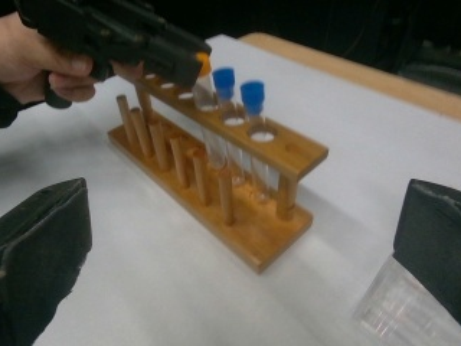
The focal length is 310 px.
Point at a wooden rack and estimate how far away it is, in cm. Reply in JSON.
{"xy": [258, 227], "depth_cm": 25.4}
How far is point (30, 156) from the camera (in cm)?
37.1
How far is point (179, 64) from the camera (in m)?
0.22
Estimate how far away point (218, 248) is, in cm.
26.0
